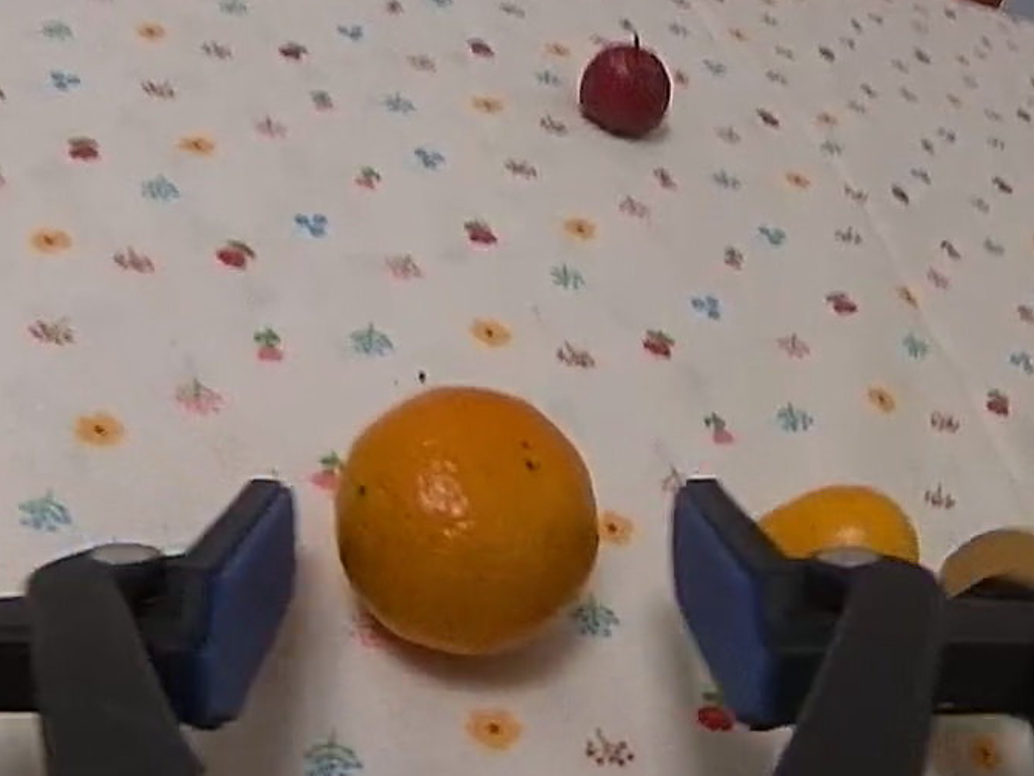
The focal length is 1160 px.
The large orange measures 4 cm across.
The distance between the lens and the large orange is 15 cm.
